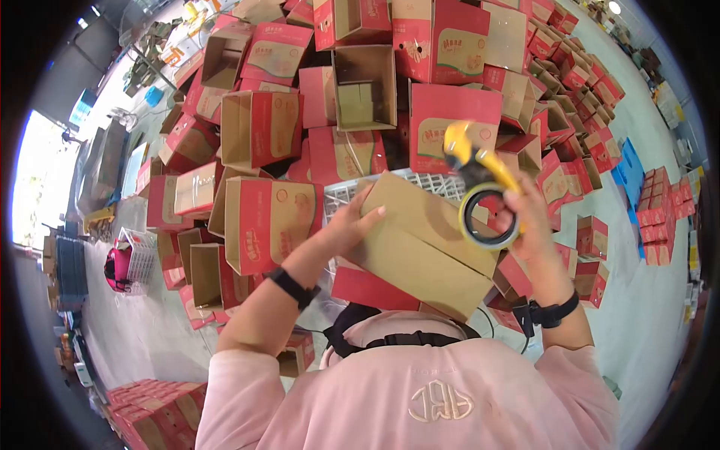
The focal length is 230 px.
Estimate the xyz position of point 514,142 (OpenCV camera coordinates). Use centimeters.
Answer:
(59.1, -34.5, 73.1)

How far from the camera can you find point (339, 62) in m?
0.71

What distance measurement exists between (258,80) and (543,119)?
136.0 cm

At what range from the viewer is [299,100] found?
77.0 cm

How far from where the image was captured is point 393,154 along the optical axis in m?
1.08

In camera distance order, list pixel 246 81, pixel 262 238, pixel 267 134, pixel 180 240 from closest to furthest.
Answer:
1. pixel 262 238
2. pixel 267 134
3. pixel 246 81
4. pixel 180 240

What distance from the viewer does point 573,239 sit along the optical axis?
125.4 centimetres

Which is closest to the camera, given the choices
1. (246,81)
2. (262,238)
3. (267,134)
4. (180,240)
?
(262,238)

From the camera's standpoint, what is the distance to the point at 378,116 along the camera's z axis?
878mm

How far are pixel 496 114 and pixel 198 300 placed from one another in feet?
4.11

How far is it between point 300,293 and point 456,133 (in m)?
0.29

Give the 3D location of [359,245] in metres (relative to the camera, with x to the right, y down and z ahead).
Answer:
(-0.011, 0.027, 0.380)

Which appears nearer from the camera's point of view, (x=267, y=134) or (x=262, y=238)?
(x=262, y=238)

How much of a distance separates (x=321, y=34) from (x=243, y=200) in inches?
27.18

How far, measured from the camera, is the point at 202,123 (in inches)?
33.33

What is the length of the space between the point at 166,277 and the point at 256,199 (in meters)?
1.30

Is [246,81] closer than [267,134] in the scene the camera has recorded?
No

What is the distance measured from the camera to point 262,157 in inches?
27.10

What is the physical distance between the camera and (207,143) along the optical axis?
935 mm

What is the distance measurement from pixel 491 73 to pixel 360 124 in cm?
54.3

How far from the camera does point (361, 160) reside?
0.80 metres

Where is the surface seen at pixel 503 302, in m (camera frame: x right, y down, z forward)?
(0.785, 0.418, 1.095)
